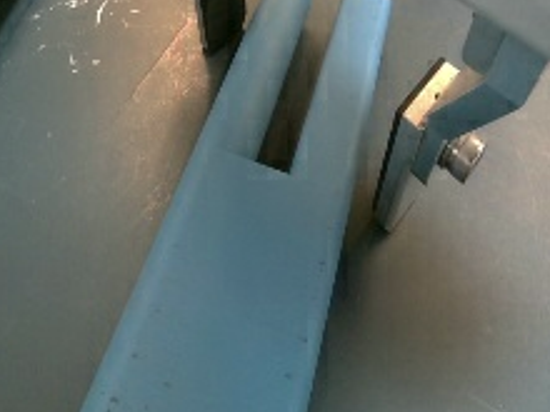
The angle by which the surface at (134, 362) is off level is 2°.
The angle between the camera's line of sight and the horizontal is 60°.
